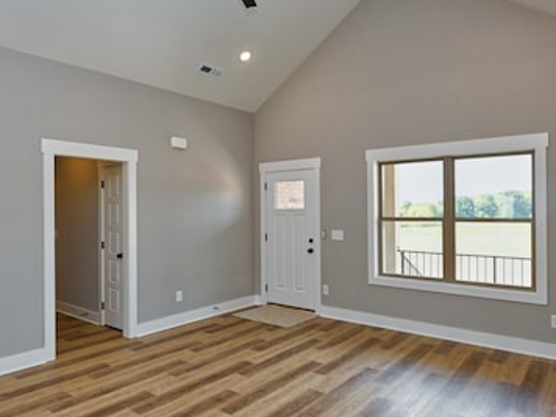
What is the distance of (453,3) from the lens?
459cm

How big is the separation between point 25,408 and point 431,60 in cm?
515

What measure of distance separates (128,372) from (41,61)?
3.17 m

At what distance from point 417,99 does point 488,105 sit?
80 centimetres

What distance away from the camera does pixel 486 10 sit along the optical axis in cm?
436

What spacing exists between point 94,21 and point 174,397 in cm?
355

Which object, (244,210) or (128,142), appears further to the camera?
(244,210)

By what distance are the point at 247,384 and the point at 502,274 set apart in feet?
9.50

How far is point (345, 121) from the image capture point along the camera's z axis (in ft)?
18.3

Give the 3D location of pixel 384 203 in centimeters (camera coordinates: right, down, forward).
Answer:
(139, -7, 541)

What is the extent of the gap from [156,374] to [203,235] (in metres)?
2.28

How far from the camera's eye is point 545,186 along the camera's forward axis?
13.4ft

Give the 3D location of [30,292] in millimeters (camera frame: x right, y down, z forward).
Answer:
(-2405, 816, 4235)

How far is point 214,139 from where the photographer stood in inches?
238

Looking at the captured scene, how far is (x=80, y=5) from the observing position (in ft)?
12.9

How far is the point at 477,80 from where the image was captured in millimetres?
4466

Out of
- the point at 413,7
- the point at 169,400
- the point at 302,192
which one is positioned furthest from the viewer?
the point at 302,192

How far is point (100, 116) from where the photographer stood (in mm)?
4784

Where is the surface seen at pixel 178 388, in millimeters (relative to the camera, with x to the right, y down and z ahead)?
(-834, 1521, 3654)

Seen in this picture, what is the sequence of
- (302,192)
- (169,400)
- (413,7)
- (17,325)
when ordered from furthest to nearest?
(302,192) → (413,7) → (17,325) → (169,400)

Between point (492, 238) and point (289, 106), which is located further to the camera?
point (289, 106)

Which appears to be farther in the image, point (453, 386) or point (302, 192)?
point (302, 192)

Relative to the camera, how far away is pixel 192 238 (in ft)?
19.0
